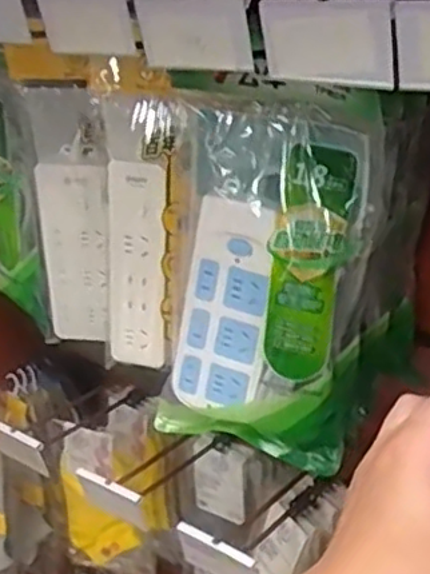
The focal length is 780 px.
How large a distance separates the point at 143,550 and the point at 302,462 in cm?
47.8

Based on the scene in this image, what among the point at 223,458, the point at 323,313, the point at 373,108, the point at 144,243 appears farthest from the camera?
the point at 223,458

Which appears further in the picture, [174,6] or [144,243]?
[144,243]

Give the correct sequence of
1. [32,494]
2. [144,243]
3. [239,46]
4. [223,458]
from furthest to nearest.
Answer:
[32,494] → [223,458] → [144,243] → [239,46]

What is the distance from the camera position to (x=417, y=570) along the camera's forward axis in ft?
1.188

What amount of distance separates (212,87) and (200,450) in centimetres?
43.6

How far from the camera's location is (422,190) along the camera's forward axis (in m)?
0.640

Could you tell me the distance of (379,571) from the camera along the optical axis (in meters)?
0.365

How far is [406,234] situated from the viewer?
657 millimetres

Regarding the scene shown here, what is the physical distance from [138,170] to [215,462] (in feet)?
1.280

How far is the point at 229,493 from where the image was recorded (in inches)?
35.62

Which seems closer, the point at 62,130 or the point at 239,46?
the point at 239,46

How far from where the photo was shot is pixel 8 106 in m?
0.724

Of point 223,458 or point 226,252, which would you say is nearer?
point 226,252

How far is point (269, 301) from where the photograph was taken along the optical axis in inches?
23.61

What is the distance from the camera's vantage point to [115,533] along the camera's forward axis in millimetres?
978

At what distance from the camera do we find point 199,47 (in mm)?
474

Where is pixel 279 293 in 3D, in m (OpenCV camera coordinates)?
(0.049, 0.005, 0.593)

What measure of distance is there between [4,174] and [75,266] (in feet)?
0.379

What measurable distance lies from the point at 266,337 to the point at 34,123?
0.299 metres

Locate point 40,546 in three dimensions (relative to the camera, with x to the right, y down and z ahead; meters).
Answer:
(-0.235, 0.350, 1.039)

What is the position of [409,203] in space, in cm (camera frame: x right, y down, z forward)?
(15.7, -6.7, 64.2)

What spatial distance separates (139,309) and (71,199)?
0.427 feet
